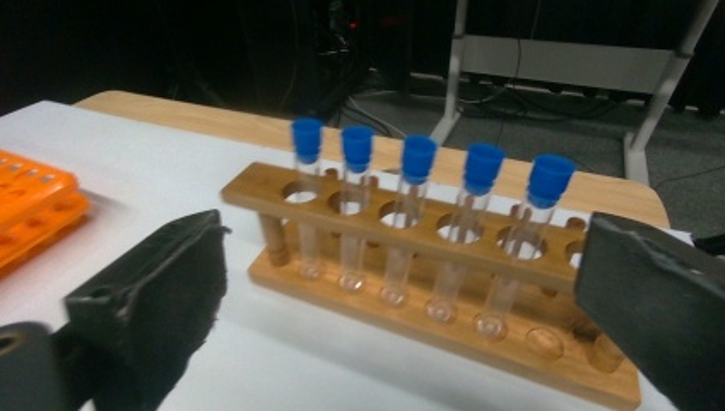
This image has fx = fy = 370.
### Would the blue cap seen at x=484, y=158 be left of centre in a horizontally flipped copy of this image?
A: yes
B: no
A

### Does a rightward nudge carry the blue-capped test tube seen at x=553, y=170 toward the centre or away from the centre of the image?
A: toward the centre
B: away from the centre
B

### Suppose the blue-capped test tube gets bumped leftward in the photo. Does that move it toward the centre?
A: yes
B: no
A

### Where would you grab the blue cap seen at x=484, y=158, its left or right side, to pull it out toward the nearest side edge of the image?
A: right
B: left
A

